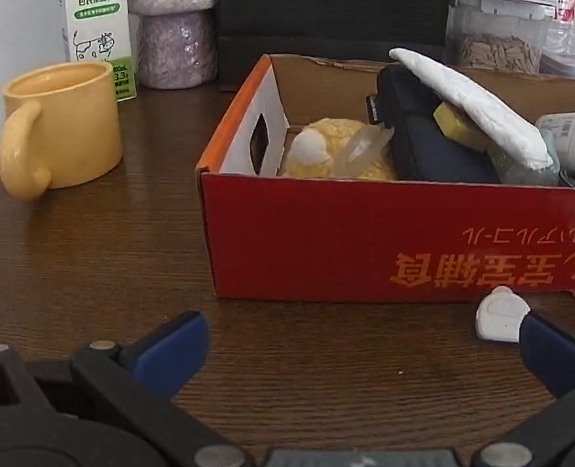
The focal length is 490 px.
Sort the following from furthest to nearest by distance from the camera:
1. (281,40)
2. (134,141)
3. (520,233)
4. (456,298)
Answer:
1. (281,40)
2. (134,141)
3. (456,298)
4. (520,233)

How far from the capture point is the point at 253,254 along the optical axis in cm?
22.8

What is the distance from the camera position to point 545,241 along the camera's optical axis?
21.0cm

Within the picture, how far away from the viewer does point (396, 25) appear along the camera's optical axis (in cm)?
49.5

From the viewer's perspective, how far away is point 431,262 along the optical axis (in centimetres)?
22.2

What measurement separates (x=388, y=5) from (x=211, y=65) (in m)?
0.223

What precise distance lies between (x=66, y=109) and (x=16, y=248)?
0.346 ft

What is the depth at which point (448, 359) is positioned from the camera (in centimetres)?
20.7

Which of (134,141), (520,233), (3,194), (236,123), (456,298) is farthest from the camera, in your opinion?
(134,141)

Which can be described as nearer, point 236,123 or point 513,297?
point 513,297

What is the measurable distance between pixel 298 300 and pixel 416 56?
6.12 inches

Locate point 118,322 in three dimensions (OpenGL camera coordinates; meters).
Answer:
(-0.086, -0.045, -0.234)

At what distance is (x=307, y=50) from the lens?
0.522 m

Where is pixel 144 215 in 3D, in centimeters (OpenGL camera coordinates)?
(-9.7, 1.1, -32.0)

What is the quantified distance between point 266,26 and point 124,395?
1.652ft

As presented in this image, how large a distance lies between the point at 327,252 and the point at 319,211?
2.2 cm

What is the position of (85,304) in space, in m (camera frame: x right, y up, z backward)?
(-0.109, -0.039, -0.245)

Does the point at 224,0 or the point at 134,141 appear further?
the point at 224,0

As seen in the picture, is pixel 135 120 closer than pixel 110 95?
No

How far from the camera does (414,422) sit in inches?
7.13

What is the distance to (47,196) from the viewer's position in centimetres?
34.5

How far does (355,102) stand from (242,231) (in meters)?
0.234

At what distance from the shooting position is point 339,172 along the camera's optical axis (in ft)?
0.805
